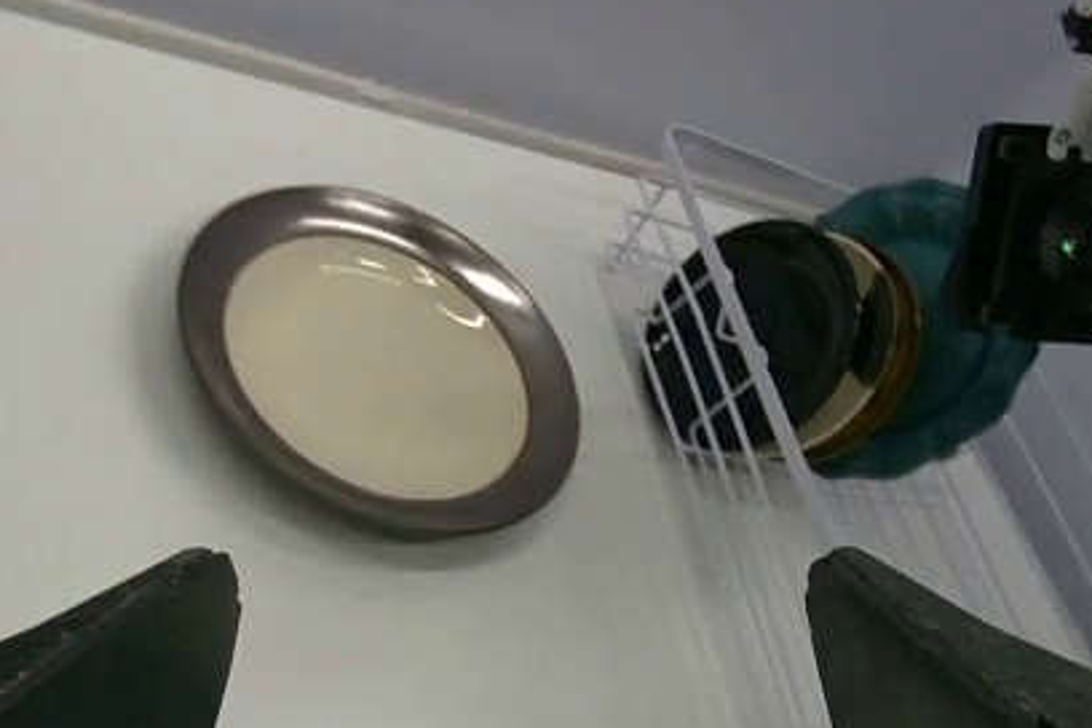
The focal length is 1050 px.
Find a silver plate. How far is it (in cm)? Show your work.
Position in the image: (266, 220)
Opposite edges: (199, 239), (562, 481)
Span in pixels = sqrt((562 - 199)^2 + (481 - 239)^2) = 436 px
True span: about 21.9 cm
Distance = focal length * true span / span in pixels = 1050 * 21.9 / 436 = 52.7 cm
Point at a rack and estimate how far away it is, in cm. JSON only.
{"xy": [1010, 528], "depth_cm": 84.5}
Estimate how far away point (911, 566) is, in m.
0.738
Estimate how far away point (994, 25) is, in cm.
86.4
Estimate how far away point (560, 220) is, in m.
0.736
